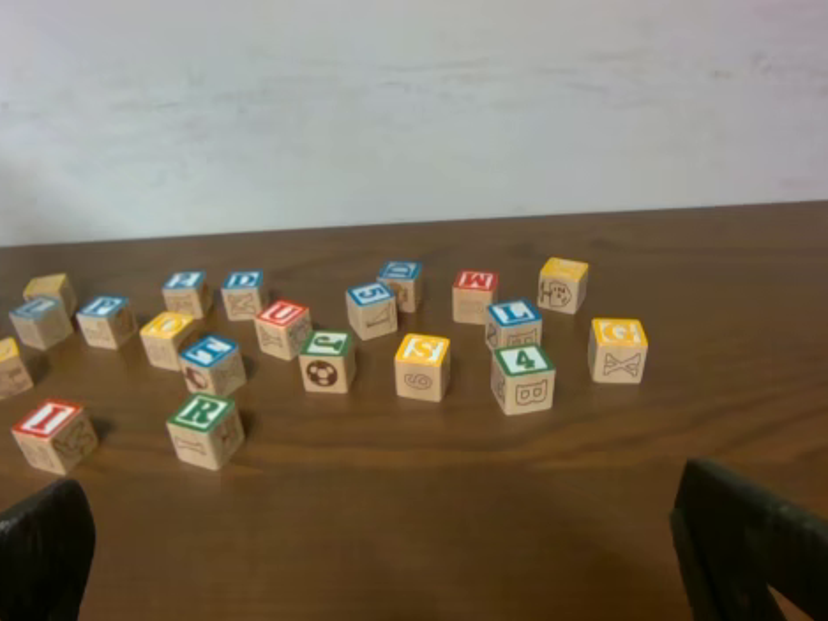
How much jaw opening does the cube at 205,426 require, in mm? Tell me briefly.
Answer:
In reality, the cube at 205,426 is 46 millimetres wide.
